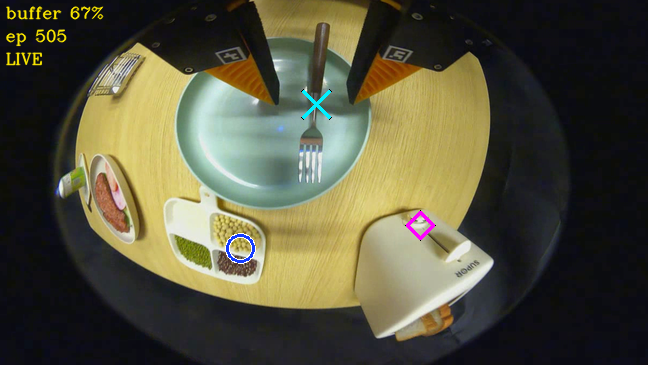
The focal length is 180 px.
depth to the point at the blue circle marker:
0.217 meters
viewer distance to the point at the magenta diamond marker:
0.188 meters
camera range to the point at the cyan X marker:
0.157 meters
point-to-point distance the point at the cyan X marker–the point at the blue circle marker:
0.233 meters
